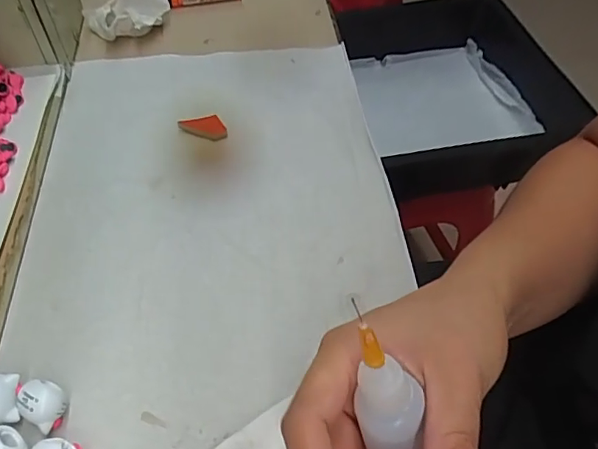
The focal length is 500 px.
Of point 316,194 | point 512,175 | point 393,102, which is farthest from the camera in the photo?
point 393,102

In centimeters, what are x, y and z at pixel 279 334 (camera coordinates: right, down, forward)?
(-1.2, 6.3, 28.1)

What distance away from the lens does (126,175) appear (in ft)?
1.153

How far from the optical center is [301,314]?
28.9cm

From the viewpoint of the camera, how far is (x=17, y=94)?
1.203 ft

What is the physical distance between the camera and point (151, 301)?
0.946ft

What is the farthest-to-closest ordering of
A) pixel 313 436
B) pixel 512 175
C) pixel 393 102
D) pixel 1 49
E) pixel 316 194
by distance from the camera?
pixel 393 102
pixel 512 175
pixel 1 49
pixel 316 194
pixel 313 436

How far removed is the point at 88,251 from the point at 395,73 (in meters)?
0.650

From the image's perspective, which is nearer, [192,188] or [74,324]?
[74,324]

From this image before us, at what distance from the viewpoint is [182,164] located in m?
0.353

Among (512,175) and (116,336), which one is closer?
(116,336)

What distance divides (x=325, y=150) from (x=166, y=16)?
0.228 metres

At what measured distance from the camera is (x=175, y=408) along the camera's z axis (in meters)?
0.252

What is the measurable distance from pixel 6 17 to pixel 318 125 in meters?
0.250

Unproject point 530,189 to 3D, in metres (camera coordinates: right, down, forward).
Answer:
(0.142, -0.020, 0.333)

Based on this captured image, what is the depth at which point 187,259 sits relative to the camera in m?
0.305

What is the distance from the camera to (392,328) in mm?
193

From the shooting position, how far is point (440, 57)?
2.754 feet

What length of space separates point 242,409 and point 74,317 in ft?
0.383

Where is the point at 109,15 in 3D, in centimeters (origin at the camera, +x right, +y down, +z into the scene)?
(-17.3, -18.9, 44.4)

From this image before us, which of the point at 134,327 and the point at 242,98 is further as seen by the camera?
the point at 242,98

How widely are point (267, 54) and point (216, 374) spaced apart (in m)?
0.285

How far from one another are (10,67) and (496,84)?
2.097 ft
